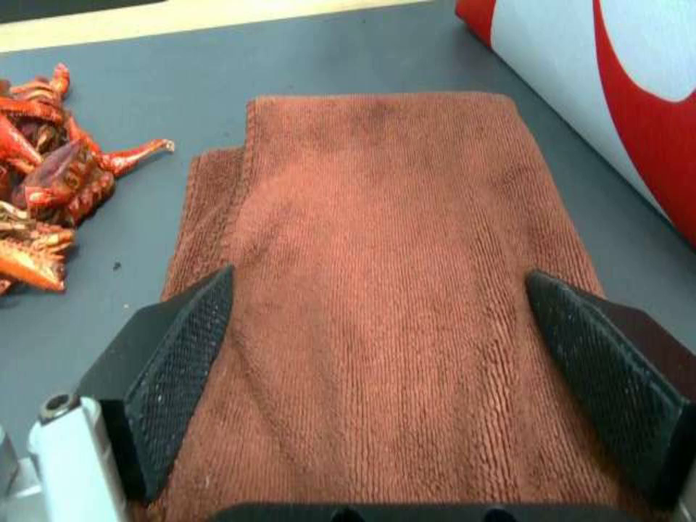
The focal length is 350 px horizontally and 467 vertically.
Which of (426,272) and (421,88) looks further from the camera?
(421,88)

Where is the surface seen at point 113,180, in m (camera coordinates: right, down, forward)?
(-0.121, -0.031, 0.180)

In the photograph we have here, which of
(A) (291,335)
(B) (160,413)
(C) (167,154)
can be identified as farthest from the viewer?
(C) (167,154)

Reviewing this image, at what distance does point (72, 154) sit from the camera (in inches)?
6.41

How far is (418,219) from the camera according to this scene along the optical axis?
137 millimetres

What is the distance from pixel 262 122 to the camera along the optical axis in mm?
171

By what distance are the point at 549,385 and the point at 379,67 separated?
203 millimetres

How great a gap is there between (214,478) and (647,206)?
173 mm

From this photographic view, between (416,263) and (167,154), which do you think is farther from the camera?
(167,154)

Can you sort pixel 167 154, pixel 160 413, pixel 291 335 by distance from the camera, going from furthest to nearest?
pixel 167 154 → pixel 291 335 → pixel 160 413

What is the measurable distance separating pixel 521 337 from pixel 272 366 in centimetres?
7.6

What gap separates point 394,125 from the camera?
16.8cm

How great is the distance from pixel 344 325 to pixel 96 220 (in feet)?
0.444

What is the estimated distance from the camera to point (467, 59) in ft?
0.812

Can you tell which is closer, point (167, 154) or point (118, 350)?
point (118, 350)

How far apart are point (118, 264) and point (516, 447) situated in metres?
0.158

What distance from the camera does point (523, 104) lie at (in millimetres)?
198

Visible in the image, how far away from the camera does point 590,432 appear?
0.303 ft

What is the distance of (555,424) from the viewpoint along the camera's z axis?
0.308ft

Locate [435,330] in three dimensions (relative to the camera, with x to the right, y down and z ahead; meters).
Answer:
(0.027, 0.016, 0.111)

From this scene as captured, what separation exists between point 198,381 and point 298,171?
0.269 feet

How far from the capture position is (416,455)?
9.3 centimetres

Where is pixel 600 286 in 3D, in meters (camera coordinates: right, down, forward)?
(0.083, 0.006, 0.117)
